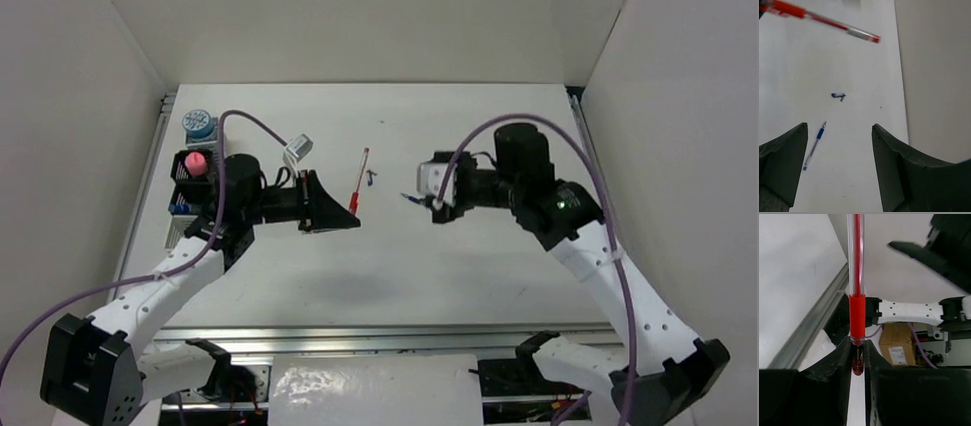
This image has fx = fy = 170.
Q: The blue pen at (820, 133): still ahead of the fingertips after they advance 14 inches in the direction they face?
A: no
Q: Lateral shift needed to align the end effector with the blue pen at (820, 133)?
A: It comes to 2.5 inches to the left.
